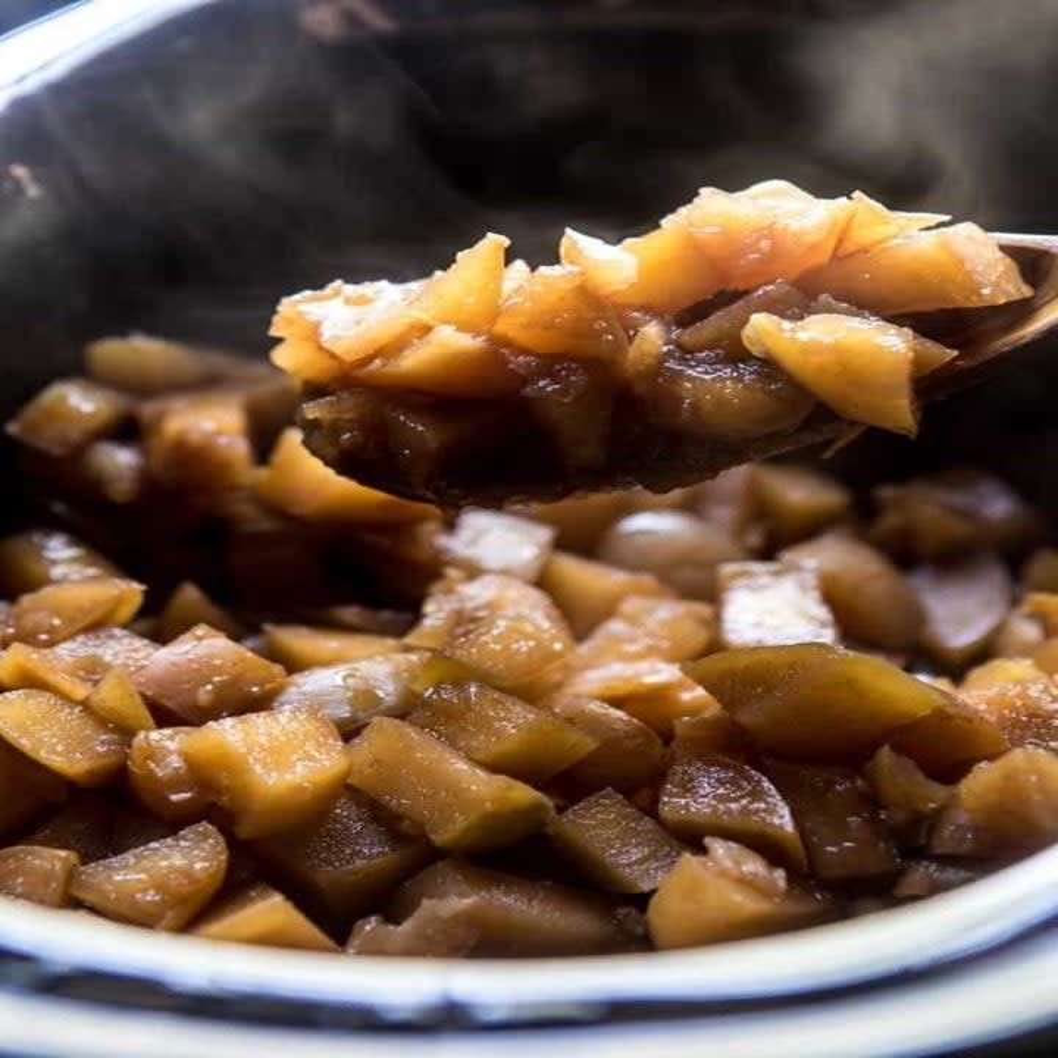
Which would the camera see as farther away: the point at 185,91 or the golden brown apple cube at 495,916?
the point at 185,91
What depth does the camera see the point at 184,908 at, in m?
0.246 meters
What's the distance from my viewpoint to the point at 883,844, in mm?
258 millimeters
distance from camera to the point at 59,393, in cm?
33.9 centimeters
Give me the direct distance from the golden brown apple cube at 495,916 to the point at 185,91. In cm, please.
15.6 centimeters
